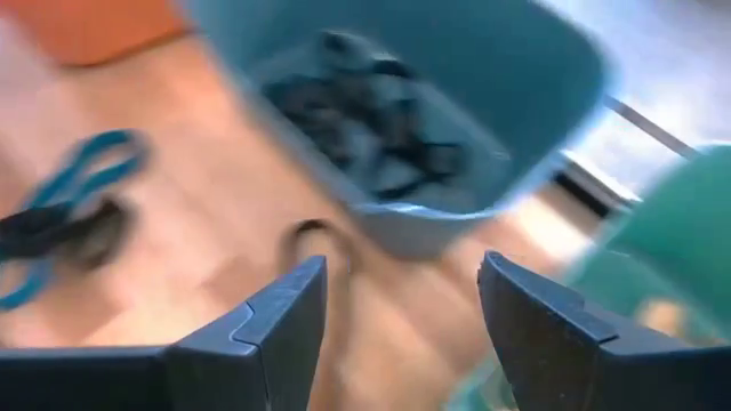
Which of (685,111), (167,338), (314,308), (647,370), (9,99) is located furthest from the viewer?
(685,111)

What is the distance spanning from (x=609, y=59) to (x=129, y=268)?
35.3 cm

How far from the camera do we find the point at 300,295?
0.249ft

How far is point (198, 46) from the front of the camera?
365mm

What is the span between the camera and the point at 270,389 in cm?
6.2

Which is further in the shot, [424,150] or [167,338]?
[424,150]

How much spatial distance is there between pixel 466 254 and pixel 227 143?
0.22m

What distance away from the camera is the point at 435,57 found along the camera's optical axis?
342 millimetres

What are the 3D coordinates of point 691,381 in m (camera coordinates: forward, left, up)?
(0.043, -0.037, -0.021)

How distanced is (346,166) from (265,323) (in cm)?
25.5

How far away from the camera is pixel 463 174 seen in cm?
31.3

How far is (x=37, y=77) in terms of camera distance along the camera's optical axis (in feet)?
1.08

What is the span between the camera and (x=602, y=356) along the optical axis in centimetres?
5.6

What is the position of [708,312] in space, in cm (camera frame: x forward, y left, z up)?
(27.5, -25.2, -8.0)

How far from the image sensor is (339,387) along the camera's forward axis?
24.3 cm

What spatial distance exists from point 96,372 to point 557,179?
35.3 centimetres

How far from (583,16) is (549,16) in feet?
6.68

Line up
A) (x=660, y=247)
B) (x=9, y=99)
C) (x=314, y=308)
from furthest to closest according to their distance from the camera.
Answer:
(x=9, y=99) → (x=660, y=247) → (x=314, y=308)

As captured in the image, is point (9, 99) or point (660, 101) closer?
point (9, 99)

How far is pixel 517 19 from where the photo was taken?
0.887ft

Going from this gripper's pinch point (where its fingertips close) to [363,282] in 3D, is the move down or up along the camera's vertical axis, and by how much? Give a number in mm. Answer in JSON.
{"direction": "down", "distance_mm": 39}

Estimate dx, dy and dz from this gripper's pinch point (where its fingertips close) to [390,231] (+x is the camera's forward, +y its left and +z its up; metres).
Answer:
(0.119, 0.000, 0.003)

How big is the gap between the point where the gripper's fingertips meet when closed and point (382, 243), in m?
0.16

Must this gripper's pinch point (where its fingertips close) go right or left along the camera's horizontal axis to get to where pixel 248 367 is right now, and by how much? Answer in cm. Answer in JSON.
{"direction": "left", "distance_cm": 2.8}

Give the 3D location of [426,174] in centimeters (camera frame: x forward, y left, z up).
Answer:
(30.9, -4.5, 2.6)

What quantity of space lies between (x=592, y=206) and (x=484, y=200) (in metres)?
0.10

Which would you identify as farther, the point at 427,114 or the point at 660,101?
the point at 660,101
